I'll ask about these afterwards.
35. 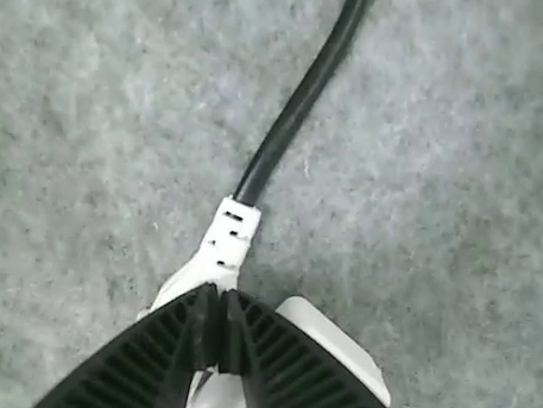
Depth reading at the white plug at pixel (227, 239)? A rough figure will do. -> 133 mm
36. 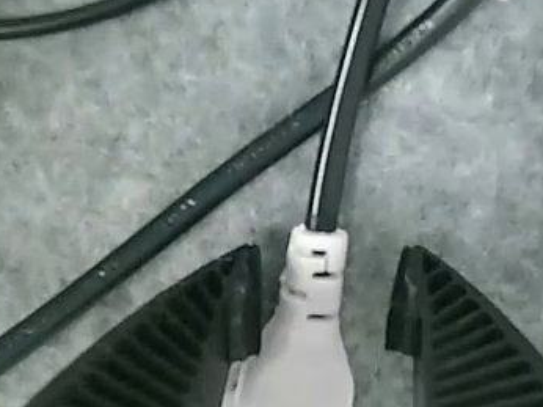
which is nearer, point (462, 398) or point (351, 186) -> point (462, 398)
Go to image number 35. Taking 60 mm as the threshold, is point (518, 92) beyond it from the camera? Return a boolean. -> true
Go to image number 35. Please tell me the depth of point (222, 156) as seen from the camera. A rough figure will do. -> 132 mm
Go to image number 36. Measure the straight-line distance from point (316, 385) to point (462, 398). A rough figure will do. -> 36 mm
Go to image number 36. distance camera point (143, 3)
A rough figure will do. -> 120 mm
